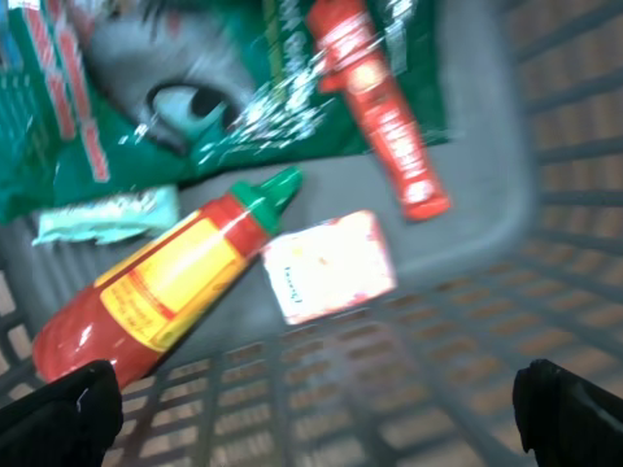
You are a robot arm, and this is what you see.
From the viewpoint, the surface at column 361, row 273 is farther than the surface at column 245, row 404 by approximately 5.7 cm.
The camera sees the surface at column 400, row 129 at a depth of 27.4 cm.
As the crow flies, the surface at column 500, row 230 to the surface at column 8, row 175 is 30.0 cm.
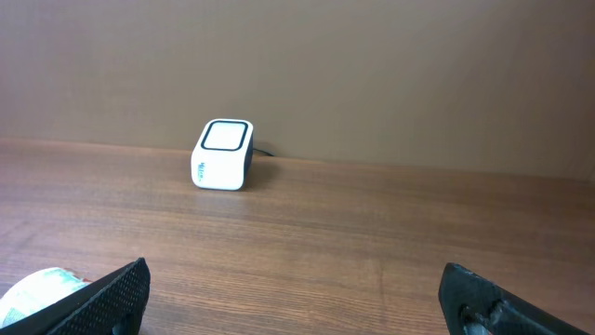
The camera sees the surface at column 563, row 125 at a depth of 54.8 cm.
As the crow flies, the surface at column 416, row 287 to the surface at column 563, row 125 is 46.6 cm.
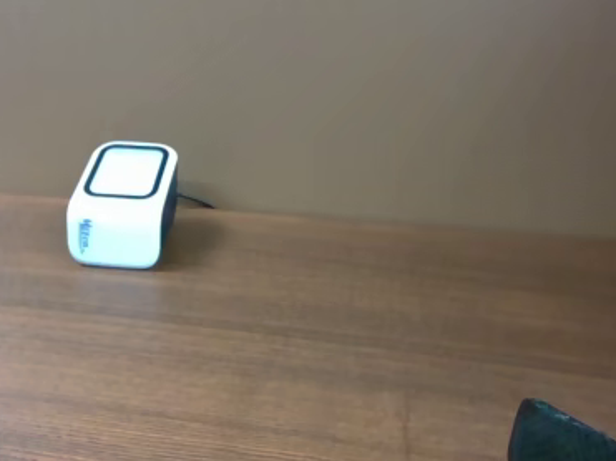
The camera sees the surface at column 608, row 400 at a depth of 39.8 cm.
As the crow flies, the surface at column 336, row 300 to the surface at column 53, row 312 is 23.9 cm.
